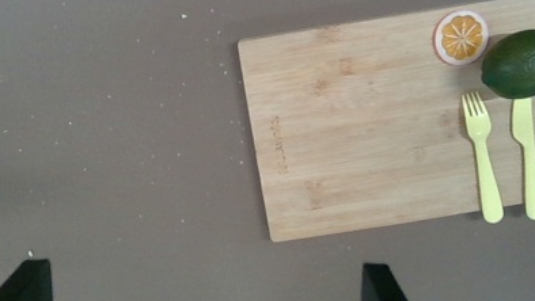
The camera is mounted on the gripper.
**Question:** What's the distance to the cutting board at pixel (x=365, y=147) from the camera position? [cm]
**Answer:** 57.8 centimetres

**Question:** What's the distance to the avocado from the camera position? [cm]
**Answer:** 49.7 centimetres

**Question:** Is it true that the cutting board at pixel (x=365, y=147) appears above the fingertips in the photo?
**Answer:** yes

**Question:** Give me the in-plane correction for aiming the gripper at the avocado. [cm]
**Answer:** 28.3 centimetres to the right, then 4.3 centimetres up

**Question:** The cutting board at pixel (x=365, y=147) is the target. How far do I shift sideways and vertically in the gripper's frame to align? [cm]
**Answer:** 14.6 centimetres to the right, then 5.7 centimetres down

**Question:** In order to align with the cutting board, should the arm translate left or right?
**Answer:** right

